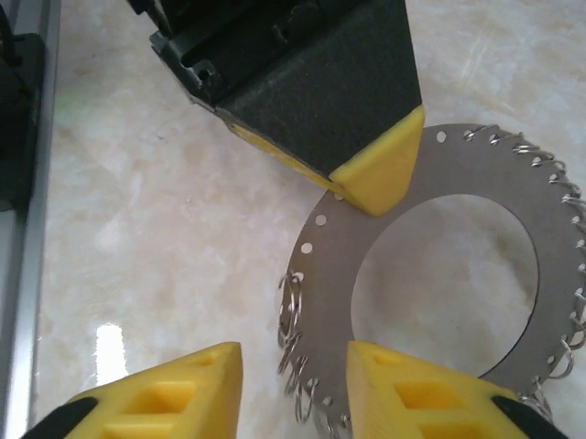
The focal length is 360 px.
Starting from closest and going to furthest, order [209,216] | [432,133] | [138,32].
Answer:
[432,133]
[209,216]
[138,32]

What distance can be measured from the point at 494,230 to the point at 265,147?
0.192m

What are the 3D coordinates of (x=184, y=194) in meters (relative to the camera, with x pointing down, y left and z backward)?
(-0.019, 0.073, -0.241)

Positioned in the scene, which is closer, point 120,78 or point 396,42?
point 396,42

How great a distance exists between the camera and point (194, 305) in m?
0.199

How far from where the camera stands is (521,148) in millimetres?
139

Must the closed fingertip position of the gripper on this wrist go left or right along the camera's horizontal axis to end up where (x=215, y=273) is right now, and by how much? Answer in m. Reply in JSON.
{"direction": "left", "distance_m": 0.046}

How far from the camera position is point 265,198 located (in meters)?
0.242

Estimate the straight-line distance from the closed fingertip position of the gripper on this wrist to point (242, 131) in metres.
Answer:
0.065

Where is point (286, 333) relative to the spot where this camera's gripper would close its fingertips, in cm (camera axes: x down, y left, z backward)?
(0.5, 0.3, -3.8)

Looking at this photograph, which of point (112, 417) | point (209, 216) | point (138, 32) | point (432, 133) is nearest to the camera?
point (112, 417)

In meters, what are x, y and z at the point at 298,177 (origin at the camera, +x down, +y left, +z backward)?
(-0.032, -0.004, -0.253)

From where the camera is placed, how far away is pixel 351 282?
136 mm

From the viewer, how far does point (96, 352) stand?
0.599ft

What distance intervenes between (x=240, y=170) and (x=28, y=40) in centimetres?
24.1

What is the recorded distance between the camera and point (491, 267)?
22.0cm

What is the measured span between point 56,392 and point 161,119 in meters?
0.196

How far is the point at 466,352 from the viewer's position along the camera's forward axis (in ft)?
0.626

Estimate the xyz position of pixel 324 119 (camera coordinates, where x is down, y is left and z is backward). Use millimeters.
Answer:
(-29, -9, -99)

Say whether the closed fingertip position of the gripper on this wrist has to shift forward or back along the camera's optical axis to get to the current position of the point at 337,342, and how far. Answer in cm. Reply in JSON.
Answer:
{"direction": "forward", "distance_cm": 4.1}

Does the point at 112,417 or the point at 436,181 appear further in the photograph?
the point at 436,181

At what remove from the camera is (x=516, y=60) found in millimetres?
349

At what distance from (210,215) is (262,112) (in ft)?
0.482

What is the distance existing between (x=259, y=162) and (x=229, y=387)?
7.71 inches

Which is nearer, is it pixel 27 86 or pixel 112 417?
pixel 112 417

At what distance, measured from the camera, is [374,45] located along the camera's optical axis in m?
0.097

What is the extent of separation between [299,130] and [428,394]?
0.231 ft
